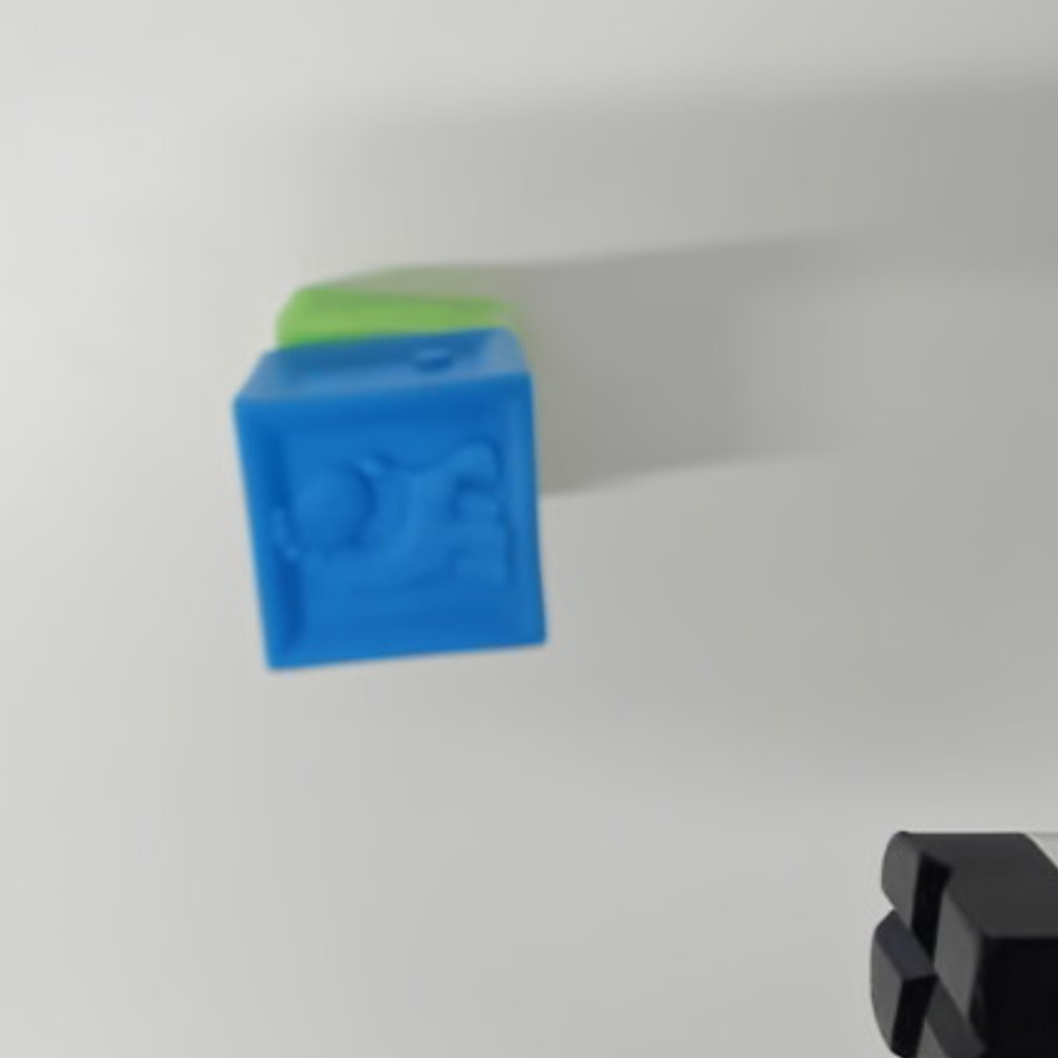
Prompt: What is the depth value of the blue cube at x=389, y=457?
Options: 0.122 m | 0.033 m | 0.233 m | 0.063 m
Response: 0.233 m

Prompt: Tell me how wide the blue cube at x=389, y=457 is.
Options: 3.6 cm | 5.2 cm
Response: 5.2 cm

